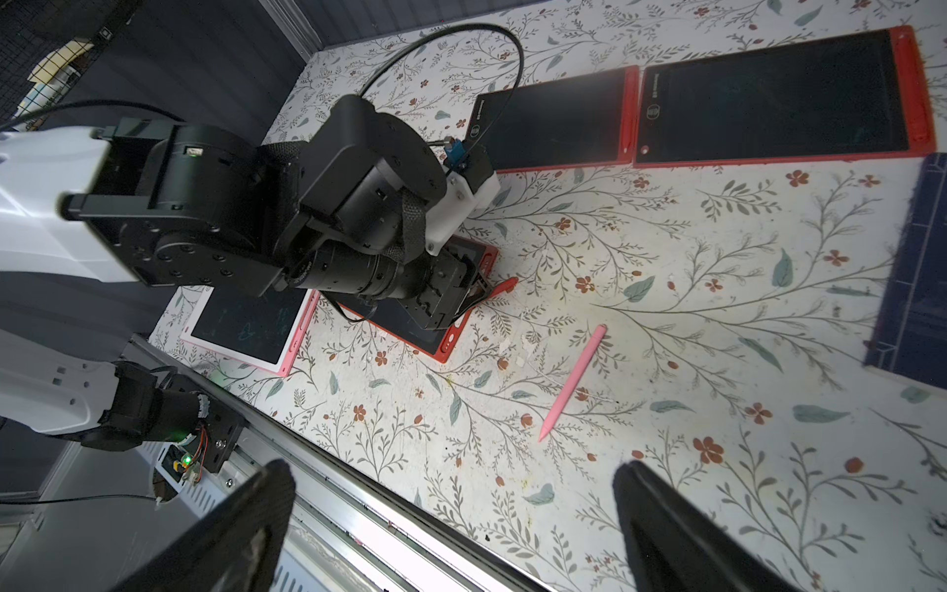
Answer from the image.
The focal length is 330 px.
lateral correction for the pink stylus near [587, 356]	right
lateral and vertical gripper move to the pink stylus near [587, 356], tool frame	0.12 metres to the right, 0.11 metres down
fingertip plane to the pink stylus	0.20 metres
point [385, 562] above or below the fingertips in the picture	below
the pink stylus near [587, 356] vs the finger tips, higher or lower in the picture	higher
